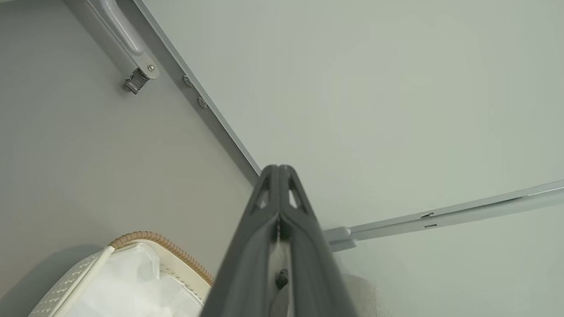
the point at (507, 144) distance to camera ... 66.1 centimetres
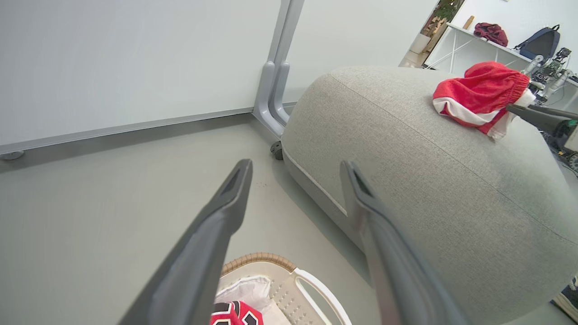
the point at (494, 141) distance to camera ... 37.6 centimetres
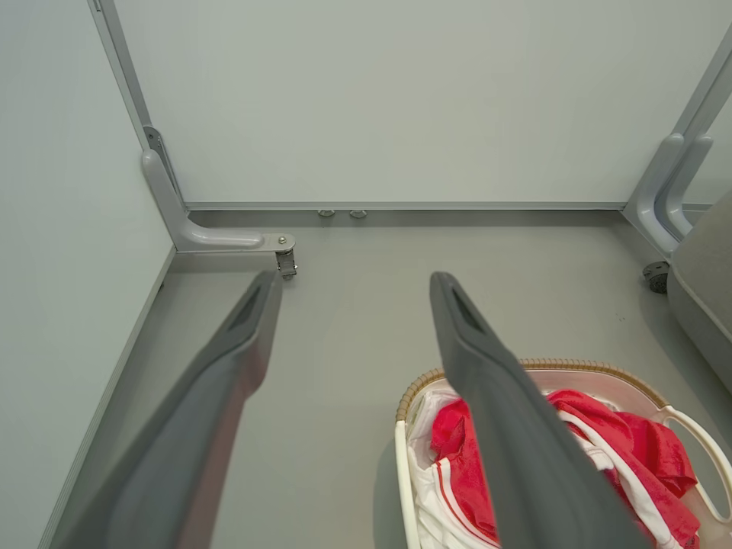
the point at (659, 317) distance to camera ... 68.6 centimetres
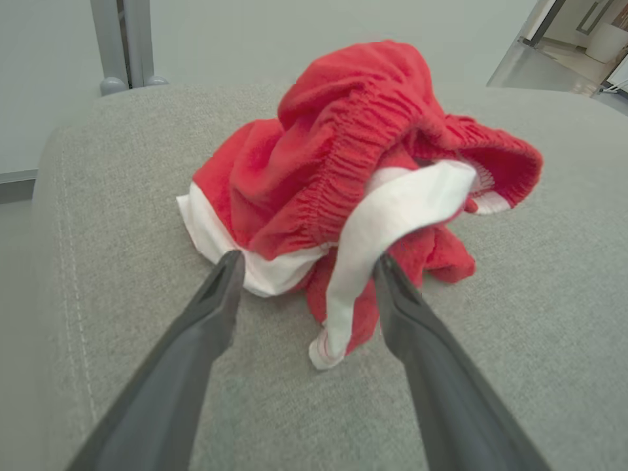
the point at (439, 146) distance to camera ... 12.3 centimetres
